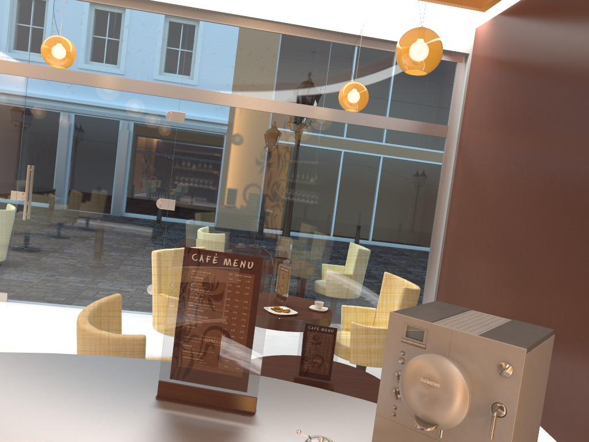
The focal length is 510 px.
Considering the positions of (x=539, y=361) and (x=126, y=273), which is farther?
(x=126, y=273)

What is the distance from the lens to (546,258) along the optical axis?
13.5ft

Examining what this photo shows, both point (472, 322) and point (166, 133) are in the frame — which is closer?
point (472, 322)

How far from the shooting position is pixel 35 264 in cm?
573

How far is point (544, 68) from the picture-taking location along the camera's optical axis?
450 centimetres

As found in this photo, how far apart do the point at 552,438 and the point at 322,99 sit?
4.05 metres

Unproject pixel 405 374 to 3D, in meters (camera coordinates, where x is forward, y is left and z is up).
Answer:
(0.97, -0.21, -0.29)

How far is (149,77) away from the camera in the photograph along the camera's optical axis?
5711 mm

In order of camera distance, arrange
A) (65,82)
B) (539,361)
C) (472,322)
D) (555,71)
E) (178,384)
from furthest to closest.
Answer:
(65,82) > (555,71) > (178,384) > (472,322) > (539,361)

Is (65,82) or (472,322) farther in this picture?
(65,82)

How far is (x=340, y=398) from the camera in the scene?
1436mm

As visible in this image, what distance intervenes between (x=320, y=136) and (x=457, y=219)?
6.10ft

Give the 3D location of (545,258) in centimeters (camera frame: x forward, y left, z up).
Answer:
(412, -203, -30)

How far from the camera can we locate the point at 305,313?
4.12 m

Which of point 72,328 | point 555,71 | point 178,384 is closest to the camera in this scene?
point 178,384

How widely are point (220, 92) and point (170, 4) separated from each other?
3.54 ft

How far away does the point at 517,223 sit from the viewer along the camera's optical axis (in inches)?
183

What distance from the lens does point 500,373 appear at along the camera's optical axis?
92cm

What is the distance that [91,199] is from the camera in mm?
5740

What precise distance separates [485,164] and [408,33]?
2.63m

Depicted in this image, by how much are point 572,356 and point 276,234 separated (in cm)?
334

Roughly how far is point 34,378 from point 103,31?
5.17m

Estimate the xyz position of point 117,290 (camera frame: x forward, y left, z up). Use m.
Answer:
(5.85, 2.04, -0.80)
